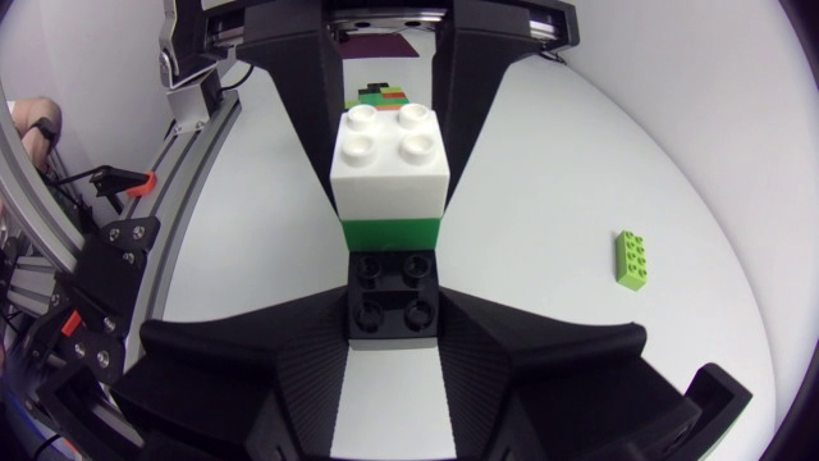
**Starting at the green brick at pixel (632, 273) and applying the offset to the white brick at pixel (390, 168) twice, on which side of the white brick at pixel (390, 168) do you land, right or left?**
Left.

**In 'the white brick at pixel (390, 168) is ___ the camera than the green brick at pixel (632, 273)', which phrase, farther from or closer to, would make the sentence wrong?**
Farther from.

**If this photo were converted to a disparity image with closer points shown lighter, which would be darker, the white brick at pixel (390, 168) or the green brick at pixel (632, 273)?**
The green brick.

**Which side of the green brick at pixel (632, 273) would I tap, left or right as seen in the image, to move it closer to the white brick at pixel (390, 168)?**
Right.

